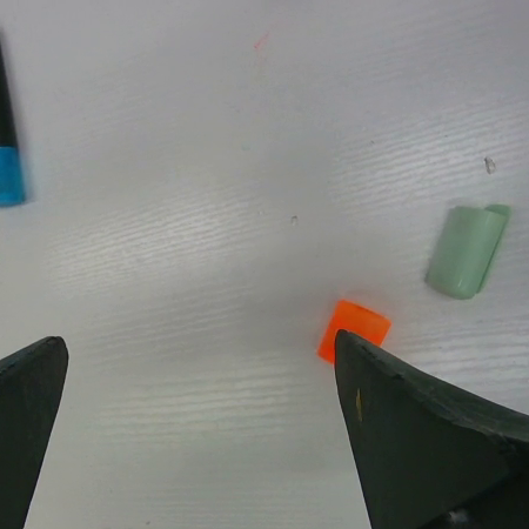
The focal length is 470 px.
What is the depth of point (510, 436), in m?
0.067
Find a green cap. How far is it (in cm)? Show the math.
Position in the image: (473, 232)
Endpoints: (449, 296), (481, 208)
Span in the image = √((481 - 449)² + (296 - 208)²) = 94 px
True span ≈ 4.0 cm
Depth = focal length · true span / span in the image = 470 · 4.0 / 94 = 20.0 cm
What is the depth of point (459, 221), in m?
0.206
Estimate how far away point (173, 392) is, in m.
0.269
